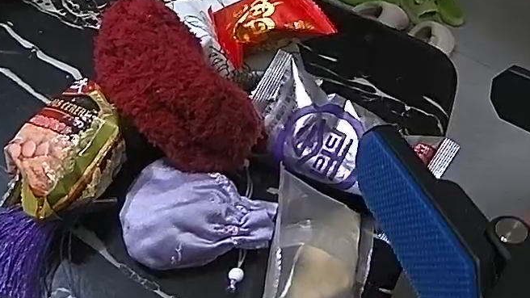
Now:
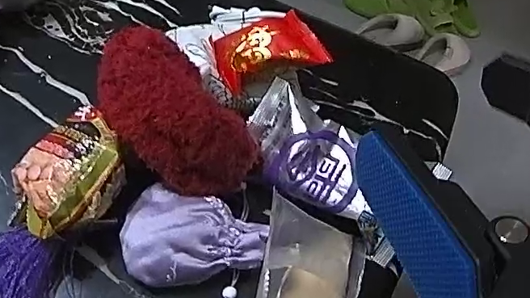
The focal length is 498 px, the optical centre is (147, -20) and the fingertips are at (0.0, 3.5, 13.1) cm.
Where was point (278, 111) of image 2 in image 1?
[281, 85]
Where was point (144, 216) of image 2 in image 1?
[145, 194]
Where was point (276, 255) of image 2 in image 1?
[287, 232]
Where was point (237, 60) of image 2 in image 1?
[240, 31]
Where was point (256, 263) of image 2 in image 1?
[264, 243]
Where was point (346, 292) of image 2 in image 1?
[356, 272]
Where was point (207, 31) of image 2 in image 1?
[205, 3]
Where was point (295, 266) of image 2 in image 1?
[307, 243]
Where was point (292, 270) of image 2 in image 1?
[304, 247]
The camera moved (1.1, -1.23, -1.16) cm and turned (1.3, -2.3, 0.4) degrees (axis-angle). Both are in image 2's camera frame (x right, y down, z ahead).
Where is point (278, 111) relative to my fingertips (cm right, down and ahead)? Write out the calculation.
Same point in image 1: (281, 85)
Lens distortion: small
Corrected for the turn = (281, 85) rotated by (-1.3, 2.3, -0.4) degrees = (304, 97)
Parallax in x = 304 - 278 = 26 px
Pixels from centre = 304 - 147 = 157 px
Depth = (focal length * move right - pixels from centre * move ahead) / parallax = (498 * 1.1 - 157 * (-1.16)) / 26 = (547.8 - (-182.12)) / 26 = 729.92 / 26 = 28.1 cm
Right of the camera ≈ 7.8 cm
Down from the camera ≈ 7.8 cm
Offset = (right, down, depth) - fingertips = (7.8, 7.8, 28.1) - (0.0, 3.5, 13.1) = (7.8, 4.3, 15.0) cm
Would the fingertips close on that exact spot? no
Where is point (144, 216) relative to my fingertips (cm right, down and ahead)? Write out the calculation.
Same point in image 1: (145, 194)
Lens distortion: noticeable, but triangulation still works here
Corrected for the turn = (145, 194) rotated by (-1.3, 2.3, -0.4) degrees = (167, 208)
Parallax in x = 167 - 144 = 23 px
Pixels from centre = 167 - 147 = 20 px
Depth = (focal length * move right - pixels from centre * move ahead) / parallax = (498 * 1.1 - 20 * (-1.16)) / 23 = (547.8 - (-23.2)) / 23 = 571 / 23 = 24.8 cm
Right of the camera ≈ -0.2 cm
Down from the camera ≈ 12.8 cm
Offset = (right, down, depth) - fingertips = (-0.2, 12.8, 24.8) - (0.0, 3.5, 13.1) = (-0.2, 9.3, 11.7) cm
Would the fingertips close on that exact spot? no
